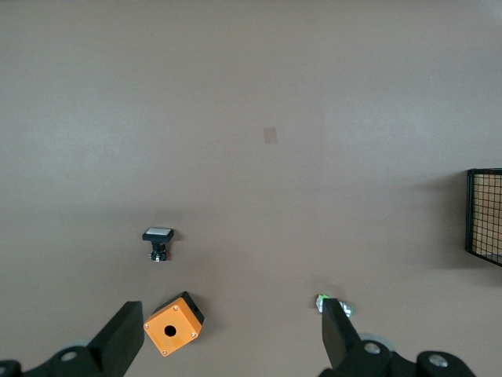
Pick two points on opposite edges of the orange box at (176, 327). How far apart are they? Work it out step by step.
Physical size ≈ 7.9 cm
Edge pixels: (162, 306), (187, 343)
Size in pixels = sqrt((187 - 162)^2 + (343 - 306)^2) = 45 px
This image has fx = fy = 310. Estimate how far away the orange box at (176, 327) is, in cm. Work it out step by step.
Distance from the camera = focal length * physical size / size in pixels = 310 * 7.9 / 45 = 54.4 cm
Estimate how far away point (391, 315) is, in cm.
58.9
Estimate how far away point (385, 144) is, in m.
0.561
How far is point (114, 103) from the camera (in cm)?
57.3
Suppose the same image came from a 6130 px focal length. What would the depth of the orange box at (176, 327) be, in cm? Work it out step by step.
Distance from the camera = focal length * physical size / size in pixels = 6130 * 7.9 / 45 = 1076.2 cm
